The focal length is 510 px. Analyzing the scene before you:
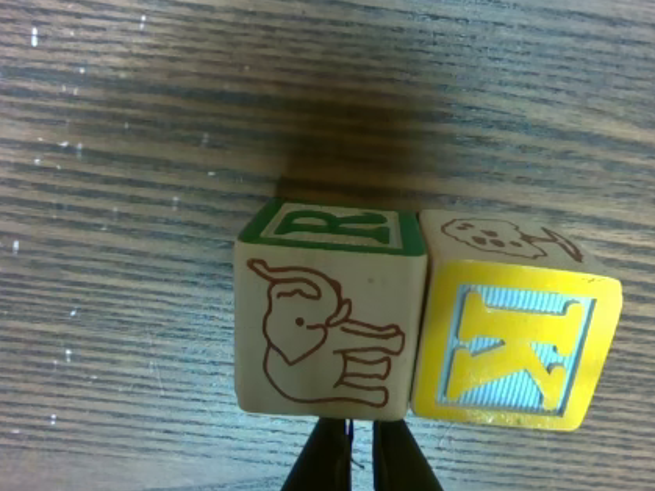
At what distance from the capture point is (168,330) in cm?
11.8

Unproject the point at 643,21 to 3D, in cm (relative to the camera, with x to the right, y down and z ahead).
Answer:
(5.9, -4.2, 8.9)

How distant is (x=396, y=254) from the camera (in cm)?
7.7

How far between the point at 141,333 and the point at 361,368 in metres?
0.060

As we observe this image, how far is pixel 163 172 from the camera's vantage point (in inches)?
4.19

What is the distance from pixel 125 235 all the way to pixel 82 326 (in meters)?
0.025

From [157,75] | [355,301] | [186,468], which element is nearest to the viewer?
[355,301]

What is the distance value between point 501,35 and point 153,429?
0.117 metres

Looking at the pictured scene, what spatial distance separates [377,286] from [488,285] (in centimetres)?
1.7

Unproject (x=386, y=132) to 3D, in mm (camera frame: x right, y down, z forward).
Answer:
(12, -22, 100)

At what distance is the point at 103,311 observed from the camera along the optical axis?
118mm

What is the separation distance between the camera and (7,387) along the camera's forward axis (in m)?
0.126

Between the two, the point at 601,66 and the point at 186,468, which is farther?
the point at 186,468

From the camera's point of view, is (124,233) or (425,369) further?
(124,233)

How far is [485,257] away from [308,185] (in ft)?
0.137

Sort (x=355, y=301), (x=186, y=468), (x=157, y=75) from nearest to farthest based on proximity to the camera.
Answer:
1. (x=355, y=301)
2. (x=157, y=75)
3. (x=186, y=468)

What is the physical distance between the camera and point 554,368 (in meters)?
0.080

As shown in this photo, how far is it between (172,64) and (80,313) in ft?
0.193

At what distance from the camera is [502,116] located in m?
0.097

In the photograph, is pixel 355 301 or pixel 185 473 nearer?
pixel 355 301

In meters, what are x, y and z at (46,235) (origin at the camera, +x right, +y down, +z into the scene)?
(-0.059, -0.002, 0.113)

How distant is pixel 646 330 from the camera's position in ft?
0.357

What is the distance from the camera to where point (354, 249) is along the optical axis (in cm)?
7.7
